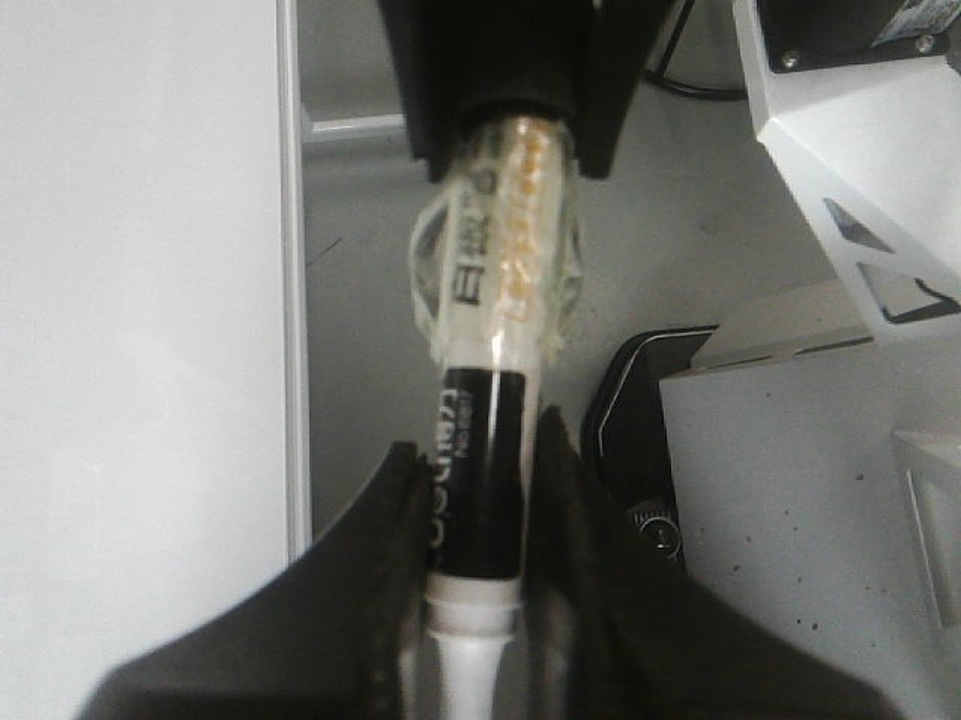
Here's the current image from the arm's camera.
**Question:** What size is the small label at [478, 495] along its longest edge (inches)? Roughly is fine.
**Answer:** I'd put the small label at [478, 495] at 1 in.

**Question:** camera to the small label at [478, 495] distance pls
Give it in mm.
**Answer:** Approximately 107 mm.

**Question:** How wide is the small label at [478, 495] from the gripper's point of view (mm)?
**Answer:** My estimate is 12 mm.

